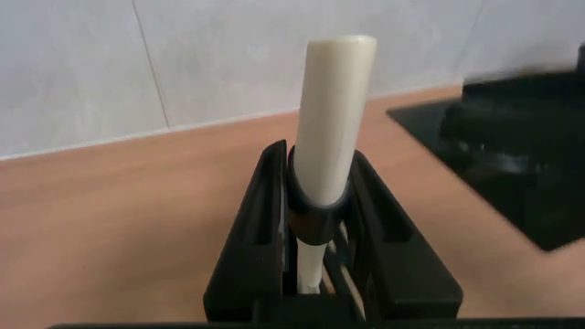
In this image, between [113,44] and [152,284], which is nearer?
[152,284]

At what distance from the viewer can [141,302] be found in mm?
356

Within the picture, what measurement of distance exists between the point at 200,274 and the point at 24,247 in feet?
0.798

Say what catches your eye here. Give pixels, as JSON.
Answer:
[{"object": "utensil", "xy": [334, 109]}]

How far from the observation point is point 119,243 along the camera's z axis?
41.2cm

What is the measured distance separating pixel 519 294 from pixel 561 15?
29.66 inches

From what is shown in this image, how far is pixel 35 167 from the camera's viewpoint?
1.666 ft

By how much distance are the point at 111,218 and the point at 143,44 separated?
0.303 meters

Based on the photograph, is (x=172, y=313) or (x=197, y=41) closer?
(x=172, y=313)

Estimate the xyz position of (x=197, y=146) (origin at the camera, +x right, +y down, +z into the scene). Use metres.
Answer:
(-0.184, -0.044, 0.587)

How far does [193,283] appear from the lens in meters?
0.379

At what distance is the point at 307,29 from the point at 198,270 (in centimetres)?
49.5

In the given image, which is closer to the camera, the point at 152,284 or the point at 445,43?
the point at 152,284

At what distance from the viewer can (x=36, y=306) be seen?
0.343 meters

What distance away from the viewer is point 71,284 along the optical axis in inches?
14.38

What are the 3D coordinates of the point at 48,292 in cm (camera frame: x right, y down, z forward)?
(-29.2, 14.9, 35.6)

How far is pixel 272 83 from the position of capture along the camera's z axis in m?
0.664

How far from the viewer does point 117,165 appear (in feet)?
1.727
